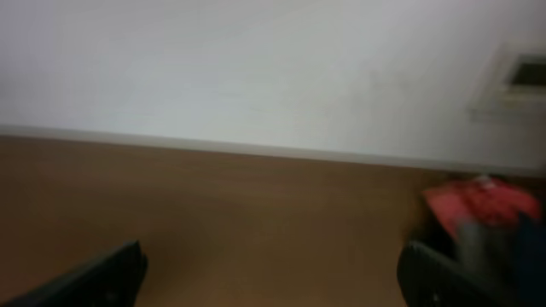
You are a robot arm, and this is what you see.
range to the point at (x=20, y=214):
0.501 m
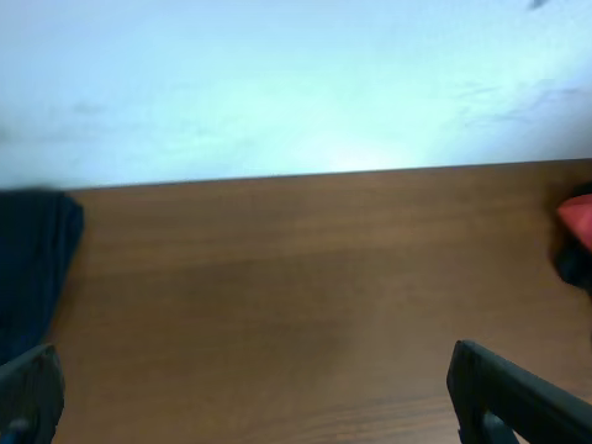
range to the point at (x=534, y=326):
0.679 m
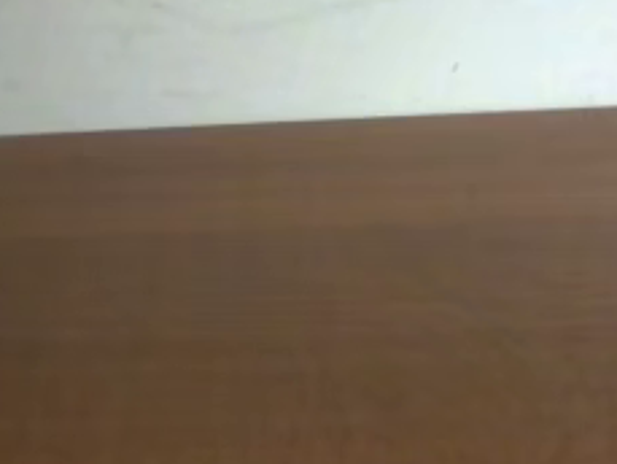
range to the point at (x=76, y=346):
0.404 m
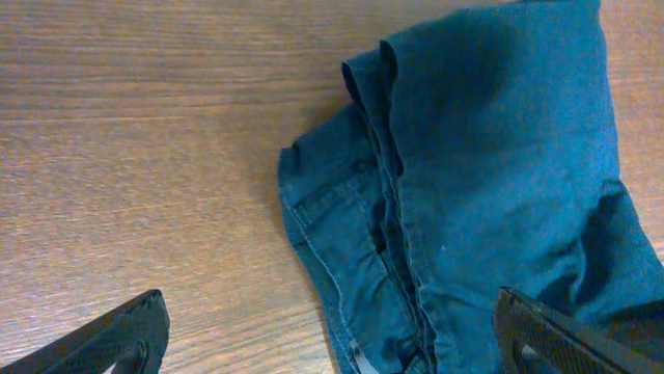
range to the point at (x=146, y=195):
0.203 m
